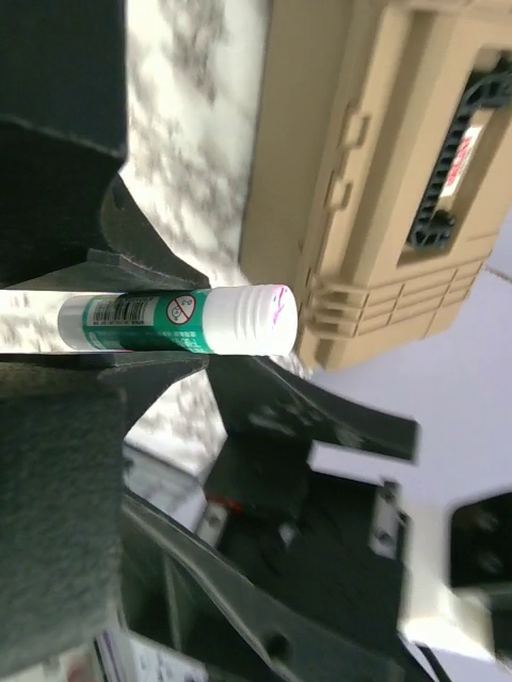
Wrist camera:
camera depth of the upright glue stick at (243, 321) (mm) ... 110
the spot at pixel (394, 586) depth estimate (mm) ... 165
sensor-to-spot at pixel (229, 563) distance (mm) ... 139
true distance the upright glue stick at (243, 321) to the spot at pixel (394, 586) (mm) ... 130
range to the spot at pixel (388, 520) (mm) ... 189
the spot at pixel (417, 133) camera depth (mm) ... 293
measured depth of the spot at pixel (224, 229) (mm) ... 526
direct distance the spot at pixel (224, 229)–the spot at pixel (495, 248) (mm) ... 593
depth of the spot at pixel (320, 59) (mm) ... 340
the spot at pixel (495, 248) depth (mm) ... 817
